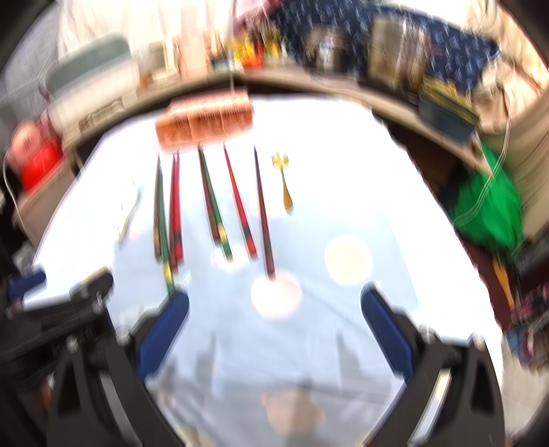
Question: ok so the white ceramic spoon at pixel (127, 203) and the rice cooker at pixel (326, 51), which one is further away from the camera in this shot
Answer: The rice cooker

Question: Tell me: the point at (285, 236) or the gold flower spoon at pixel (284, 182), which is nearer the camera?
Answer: The point at (285, 236)

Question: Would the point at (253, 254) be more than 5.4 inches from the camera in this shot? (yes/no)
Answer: Yes

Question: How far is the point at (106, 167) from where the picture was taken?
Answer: ~13.4 inches

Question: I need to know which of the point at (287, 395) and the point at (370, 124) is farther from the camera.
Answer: The point at (370, 124)

